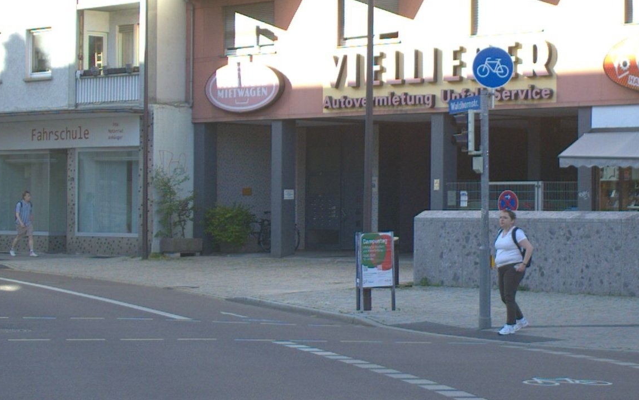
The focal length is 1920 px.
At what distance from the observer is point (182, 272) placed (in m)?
49.6

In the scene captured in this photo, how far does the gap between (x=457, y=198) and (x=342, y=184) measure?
8456 mm

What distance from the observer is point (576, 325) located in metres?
30.0

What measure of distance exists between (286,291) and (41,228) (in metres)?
13.4

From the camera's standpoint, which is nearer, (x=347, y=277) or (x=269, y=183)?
(x=347, y=277)

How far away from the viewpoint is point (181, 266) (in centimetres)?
5094

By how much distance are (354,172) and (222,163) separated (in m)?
5.50

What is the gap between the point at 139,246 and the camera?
170 ft

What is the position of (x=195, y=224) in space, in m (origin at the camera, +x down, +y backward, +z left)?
(0.64, -50.87, 3.30)

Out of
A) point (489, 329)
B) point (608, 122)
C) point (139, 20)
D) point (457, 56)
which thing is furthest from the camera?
point (139, 20)

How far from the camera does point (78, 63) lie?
178ft

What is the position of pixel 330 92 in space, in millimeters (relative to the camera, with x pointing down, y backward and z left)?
(-2701, -48356, -273)

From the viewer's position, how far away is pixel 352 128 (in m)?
47.8

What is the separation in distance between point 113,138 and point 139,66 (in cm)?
256

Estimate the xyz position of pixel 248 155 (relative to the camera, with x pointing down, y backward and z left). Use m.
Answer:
(-1.22, -52.84, 1.94)

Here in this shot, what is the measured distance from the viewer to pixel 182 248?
51.1 m

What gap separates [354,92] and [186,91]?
600 cm

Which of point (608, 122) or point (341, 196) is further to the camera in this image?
point (341, 196)

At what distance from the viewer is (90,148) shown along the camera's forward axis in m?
53.5

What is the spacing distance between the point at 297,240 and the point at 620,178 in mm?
11567

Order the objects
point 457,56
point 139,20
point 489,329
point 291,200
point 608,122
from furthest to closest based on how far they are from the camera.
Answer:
point 139,20, point 291,200, point 457,56, point 608,122, point 489,329

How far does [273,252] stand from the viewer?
2032 inches

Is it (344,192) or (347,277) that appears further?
(344,192)
